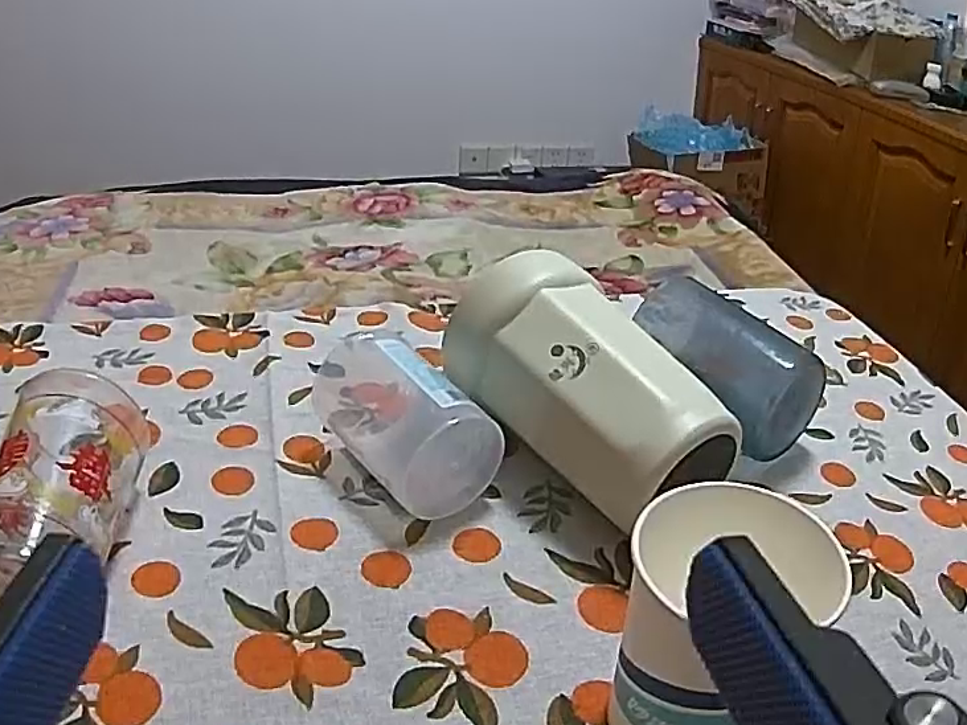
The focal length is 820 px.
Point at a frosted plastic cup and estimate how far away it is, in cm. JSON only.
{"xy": [388, 402], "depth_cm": 35.1}
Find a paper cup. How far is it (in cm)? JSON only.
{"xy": [667, 707], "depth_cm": 21.8}
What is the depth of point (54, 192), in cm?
214.1
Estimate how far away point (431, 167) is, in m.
2.34
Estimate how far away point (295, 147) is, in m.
2.23
